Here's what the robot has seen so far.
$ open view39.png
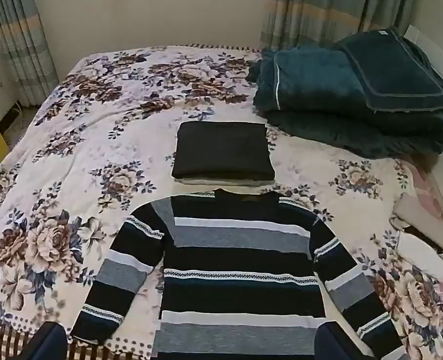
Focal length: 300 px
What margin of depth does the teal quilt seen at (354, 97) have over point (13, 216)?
about 176 millimetres

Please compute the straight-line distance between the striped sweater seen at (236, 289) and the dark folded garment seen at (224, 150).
about 417 millimetres

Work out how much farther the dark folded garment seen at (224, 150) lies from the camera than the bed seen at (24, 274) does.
about 241 millimetres

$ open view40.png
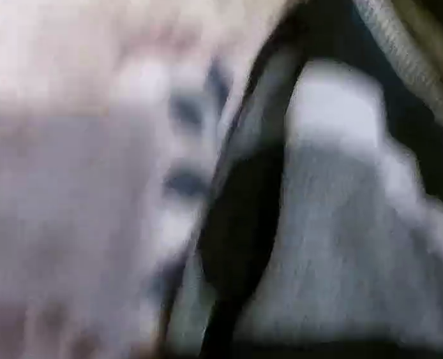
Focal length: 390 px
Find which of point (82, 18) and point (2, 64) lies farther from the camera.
point (82, 18)

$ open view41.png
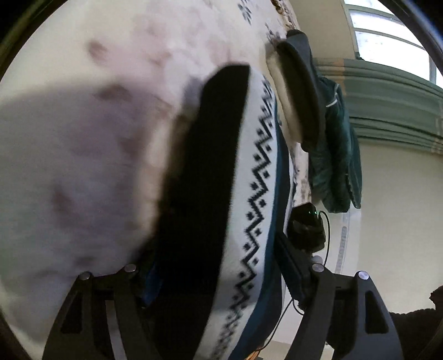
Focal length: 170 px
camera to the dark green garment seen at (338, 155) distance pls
about 683 millimetres

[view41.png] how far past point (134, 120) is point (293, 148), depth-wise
about 388 millimetres

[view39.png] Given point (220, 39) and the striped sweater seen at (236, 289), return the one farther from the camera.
point (220, 39)

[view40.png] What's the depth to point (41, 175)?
about 111 millimetres

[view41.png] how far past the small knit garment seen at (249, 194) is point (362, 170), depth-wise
about 1052 millimetres

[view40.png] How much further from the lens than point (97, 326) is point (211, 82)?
about 50 millimetres

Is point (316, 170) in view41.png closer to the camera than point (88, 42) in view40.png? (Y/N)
N

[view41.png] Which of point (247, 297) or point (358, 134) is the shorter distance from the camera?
point (247, 297)

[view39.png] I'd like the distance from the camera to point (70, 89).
about 1317 millimetres

